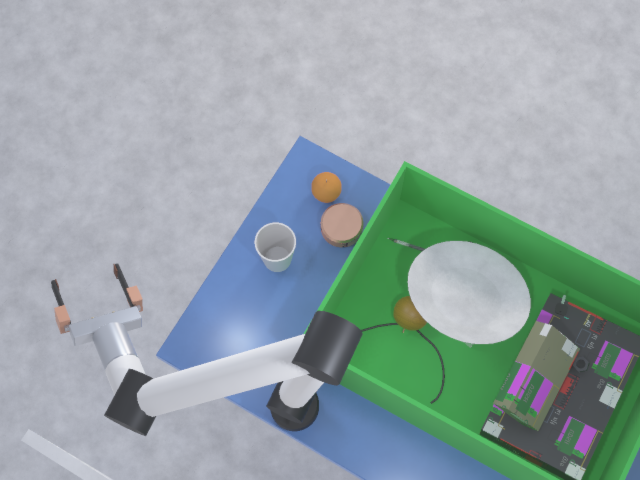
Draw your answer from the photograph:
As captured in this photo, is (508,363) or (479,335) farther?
(508,363)

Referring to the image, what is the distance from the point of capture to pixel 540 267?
79.94 inches

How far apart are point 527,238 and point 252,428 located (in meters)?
1.098

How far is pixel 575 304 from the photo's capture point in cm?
202.7

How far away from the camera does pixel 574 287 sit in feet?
6.658

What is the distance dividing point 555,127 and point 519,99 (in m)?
0.135

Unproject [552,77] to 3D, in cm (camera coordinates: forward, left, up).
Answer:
(308.1, -69.3, 48.4)

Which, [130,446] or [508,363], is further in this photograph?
[130,446]

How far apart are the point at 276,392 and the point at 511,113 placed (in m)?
1.514

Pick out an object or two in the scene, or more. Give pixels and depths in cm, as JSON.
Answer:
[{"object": "can", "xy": [341, 225], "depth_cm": 204.8}]

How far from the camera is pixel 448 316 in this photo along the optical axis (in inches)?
73.91

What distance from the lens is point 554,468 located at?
186.5cm

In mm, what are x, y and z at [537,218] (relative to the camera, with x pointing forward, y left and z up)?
(2933, -617, 61)

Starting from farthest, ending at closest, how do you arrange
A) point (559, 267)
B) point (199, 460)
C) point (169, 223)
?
point (169, 223), point (199, 460), point (559, 267)

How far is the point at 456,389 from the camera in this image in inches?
77.62

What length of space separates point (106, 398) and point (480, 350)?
3.890 feet

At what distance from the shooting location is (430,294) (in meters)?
1.901

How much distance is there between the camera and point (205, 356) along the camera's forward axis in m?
1.996
